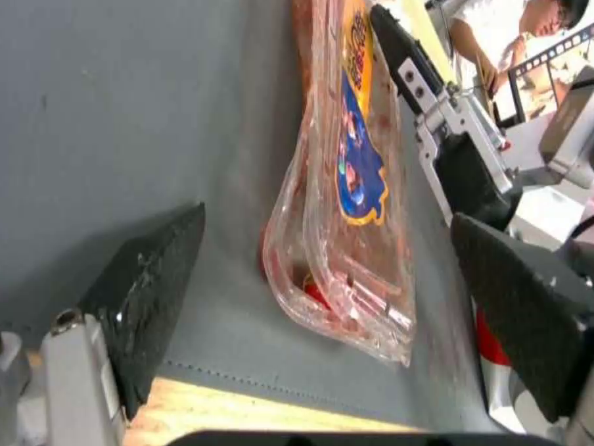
farther object (the spot at pixel (x=38, y=327) | the spot at pixel (x=135, y=88))	the spot at pixel (x=135, y=88)
distance camera to the spot at pixel (x=314, y=377)	161 millimeters
the spot at pixel (x=177, y=281) camera range	102 millimeters
the spot at pixel (x=559, y=335) depth	75 millimeters
the spot at pixel (x=2, y=270) depth (from camera)	82 millimeters
distance from camera to the spot at pixel (x=534, y=281)	82 millimeters
